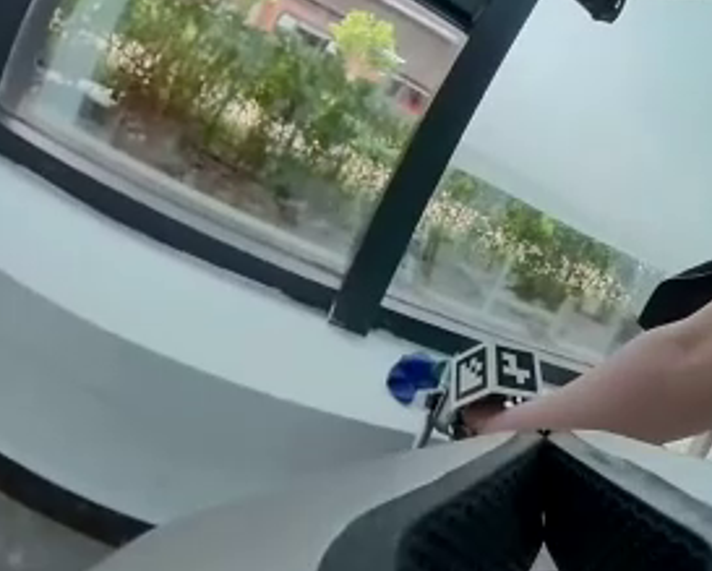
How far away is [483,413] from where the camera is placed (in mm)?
397

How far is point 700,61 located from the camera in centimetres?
61.9

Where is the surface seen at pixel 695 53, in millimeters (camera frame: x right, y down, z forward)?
(781, -590, 614)

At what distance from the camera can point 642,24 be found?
2.012ft

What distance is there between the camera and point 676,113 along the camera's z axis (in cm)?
67.3

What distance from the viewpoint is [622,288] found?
2.757ft

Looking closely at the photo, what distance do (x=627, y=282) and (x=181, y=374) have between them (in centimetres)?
94.5

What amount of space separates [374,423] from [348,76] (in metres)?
0.610

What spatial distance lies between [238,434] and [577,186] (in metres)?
0.786

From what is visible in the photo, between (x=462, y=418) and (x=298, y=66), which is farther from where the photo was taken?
(x=298, y=66)

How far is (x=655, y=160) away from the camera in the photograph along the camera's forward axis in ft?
2.365

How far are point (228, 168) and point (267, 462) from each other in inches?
21.13

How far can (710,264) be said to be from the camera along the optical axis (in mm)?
439

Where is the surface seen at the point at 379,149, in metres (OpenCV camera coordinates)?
(0.035, -0.263, 0.767)

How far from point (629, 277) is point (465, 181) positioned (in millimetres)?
511

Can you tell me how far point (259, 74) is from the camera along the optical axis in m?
0.743

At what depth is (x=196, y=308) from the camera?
0.634m

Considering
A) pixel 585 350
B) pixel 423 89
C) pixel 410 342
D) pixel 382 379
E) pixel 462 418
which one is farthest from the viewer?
pixel 585 350

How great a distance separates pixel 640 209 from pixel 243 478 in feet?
3.153

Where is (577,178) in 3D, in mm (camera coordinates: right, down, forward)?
(475, -239, 755)

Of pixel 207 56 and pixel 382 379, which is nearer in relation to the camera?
pixel 382 379

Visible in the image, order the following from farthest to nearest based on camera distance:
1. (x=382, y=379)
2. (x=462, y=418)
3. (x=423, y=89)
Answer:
(x=423, y=89), (x=382, y=379), (x=462, y=418)
